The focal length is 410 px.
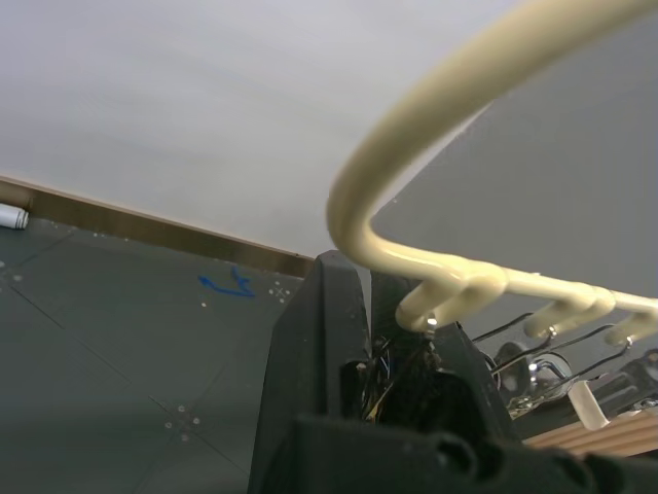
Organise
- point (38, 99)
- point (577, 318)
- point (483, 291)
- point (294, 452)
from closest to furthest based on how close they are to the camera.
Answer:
1. point (294, 452)
2. point (483, 291)
3. point (577, 318)
4. point (38, 99)

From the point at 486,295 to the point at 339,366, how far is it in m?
0.03

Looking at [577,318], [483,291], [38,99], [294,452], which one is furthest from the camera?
[38,99]

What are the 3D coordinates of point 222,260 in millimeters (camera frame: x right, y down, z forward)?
(-292, 33, 1112)

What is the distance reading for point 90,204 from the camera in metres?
0.84

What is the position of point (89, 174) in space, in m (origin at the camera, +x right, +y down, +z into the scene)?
(-0.460, -0.144, 0.770)

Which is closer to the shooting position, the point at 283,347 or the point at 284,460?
the point at 284,460

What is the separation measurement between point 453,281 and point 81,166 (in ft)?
2.81

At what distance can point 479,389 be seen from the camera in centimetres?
6.2

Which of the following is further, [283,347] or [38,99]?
[38,99]

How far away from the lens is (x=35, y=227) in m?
0.85

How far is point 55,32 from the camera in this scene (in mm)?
587

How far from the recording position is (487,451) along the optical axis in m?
0.05

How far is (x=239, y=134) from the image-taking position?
79.7cm

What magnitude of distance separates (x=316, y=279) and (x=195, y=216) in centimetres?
90.3

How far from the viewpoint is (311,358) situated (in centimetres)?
6.3

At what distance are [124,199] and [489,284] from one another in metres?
0.89

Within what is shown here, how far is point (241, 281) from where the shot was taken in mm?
1119

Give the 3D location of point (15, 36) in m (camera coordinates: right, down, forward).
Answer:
(-0.453, -0.308, 0.577)

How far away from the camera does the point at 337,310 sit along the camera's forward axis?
0.07 meters

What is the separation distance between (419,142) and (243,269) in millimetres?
1112

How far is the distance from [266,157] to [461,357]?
0.84 metres

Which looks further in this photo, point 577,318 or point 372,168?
point 577,318
